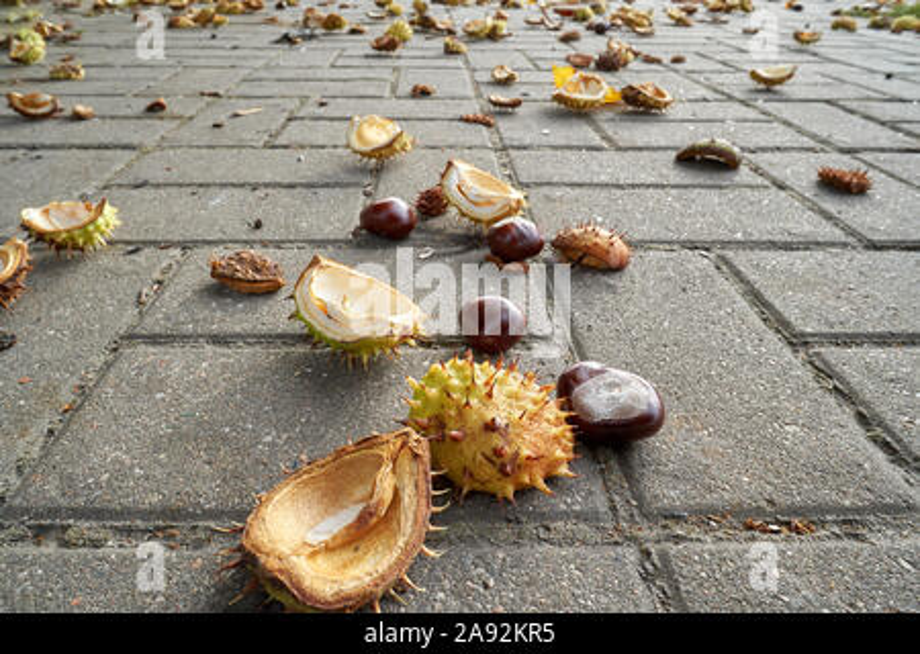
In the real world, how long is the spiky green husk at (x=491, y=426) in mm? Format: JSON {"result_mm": 61}
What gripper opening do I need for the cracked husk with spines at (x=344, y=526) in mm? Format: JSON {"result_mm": 69}
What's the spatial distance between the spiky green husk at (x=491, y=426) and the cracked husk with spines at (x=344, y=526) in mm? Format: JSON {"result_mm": 55}
